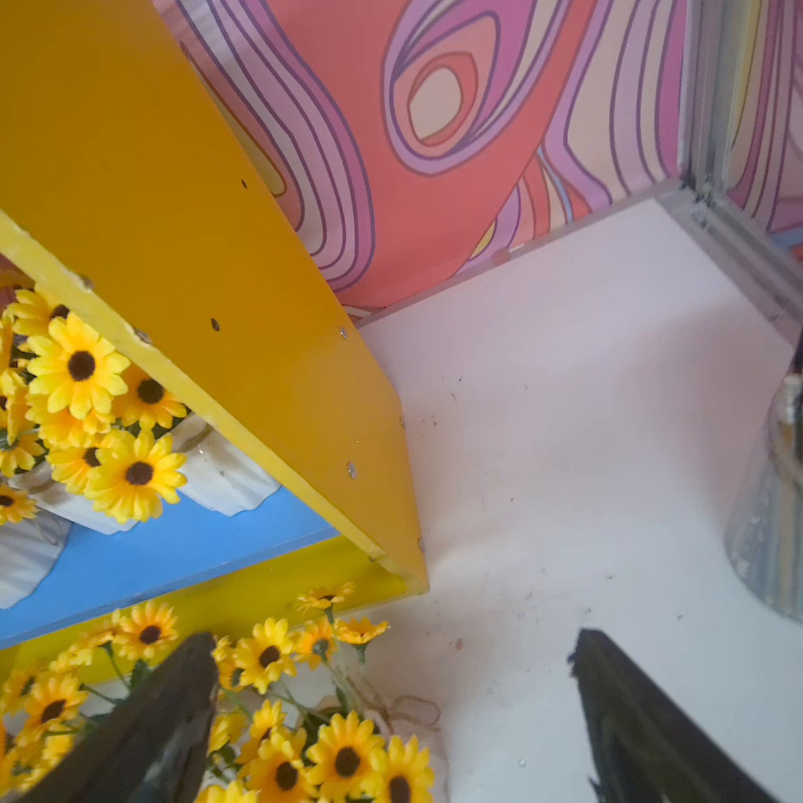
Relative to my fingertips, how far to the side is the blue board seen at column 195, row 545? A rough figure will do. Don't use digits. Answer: fifteen centimetres to the left
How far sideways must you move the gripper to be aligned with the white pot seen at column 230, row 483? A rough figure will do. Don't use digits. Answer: eleven centimetres to the left
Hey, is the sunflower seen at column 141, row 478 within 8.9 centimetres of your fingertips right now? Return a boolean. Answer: false
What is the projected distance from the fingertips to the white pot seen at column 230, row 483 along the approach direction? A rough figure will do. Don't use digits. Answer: seventeen centimetres
